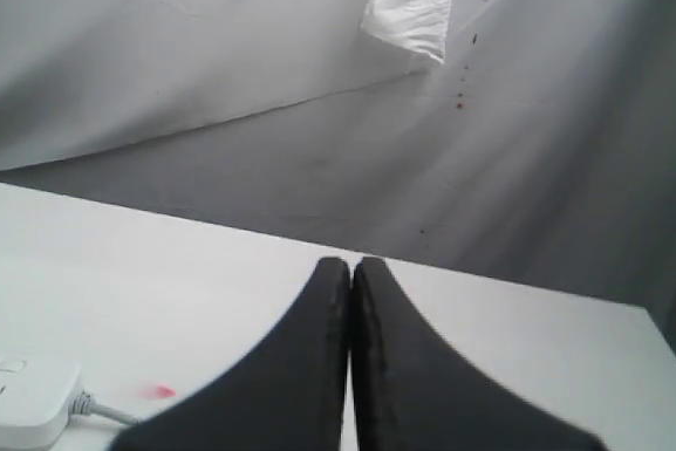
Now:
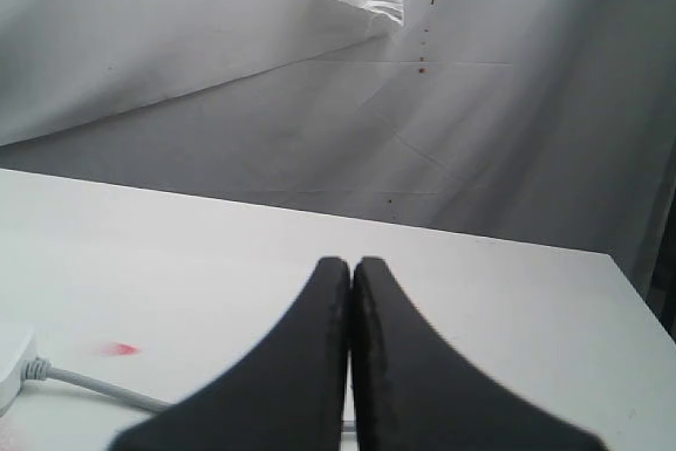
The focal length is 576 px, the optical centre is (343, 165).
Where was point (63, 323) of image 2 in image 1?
[107, 356]
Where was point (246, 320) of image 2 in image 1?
hidden
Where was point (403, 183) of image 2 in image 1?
[435, 217]
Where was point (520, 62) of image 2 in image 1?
[559, 104]
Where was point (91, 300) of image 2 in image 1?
[134, 333]
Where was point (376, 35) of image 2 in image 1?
[416, 71]
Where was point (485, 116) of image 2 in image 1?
[521, 155]
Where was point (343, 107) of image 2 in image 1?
[379, 139]
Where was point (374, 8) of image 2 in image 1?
[416, 48]
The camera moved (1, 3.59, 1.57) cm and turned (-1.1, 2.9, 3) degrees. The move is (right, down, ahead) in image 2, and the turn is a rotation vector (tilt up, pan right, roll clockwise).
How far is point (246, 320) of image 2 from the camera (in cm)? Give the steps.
Match in image 1: hidden, so can't triangulate
Estimated depth: about 51.0 cm
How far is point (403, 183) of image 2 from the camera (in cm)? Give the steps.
Match in image 1: (435, 217)
Lens distortion: small
With the camera's turn undone = (435, 217) rotated by (1.1, -2.9, -3) degrees = (407, 201)
Shift in y = 201 - 183 = 18 px
Pixels from centre = 201 - 165 = 36 px
Depth = (focal length * move down - pixels from centre * move ahead) / shift = (576 * 3.59 - 36 * 1.57) / 18 = (2067.84 - 56.52) / 18 = 2011.32 / 18 = 111.7 cm
